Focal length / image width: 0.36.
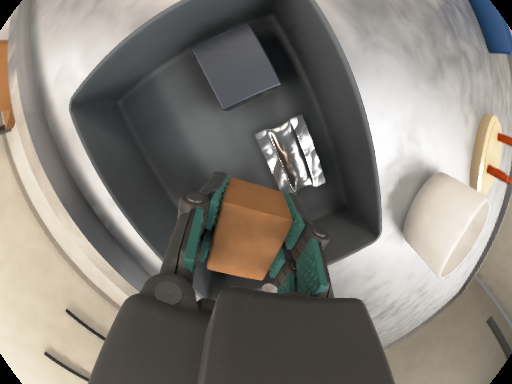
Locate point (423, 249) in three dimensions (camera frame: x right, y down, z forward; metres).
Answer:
(0.238, 0.082, 0.172)

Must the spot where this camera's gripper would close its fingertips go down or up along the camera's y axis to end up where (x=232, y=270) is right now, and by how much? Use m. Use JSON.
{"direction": "down", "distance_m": 0.036}

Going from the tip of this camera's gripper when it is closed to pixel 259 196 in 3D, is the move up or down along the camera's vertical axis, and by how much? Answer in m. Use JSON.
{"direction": "up", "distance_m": 0.019}

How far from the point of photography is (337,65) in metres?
0.083

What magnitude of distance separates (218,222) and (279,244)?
0.042 metres

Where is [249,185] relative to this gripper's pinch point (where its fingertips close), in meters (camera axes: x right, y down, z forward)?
(0.000, -0.027, 0.004)

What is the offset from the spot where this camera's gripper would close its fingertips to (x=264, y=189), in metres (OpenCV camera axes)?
(0.012, -0.024, 0.006)

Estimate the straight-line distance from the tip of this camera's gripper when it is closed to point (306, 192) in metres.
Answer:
0.077

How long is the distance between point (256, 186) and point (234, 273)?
0.225 feet

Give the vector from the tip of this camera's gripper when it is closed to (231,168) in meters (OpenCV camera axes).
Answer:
(-0.017, -0.044, 0.033)

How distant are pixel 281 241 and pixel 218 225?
1.63 inches

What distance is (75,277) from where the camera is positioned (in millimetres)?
1356

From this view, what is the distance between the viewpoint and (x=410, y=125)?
0.513 ft

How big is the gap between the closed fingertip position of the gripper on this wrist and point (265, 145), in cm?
6.7

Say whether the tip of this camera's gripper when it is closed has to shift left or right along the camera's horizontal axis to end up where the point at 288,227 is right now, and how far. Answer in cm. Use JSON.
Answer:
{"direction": "right", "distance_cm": 2.5}

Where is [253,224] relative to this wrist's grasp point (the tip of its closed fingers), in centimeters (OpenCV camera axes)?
(0.4, -0.3, -2.6)

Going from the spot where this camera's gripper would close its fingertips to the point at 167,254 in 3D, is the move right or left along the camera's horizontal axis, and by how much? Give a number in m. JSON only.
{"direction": "left", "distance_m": 0.028}

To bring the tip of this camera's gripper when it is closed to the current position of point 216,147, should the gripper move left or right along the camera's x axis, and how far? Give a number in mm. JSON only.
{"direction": "left", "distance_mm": 30}

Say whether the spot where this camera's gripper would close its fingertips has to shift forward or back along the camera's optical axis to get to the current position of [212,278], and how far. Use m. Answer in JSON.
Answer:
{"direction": "forward", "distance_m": 0.045}

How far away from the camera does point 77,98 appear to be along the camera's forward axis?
74mm
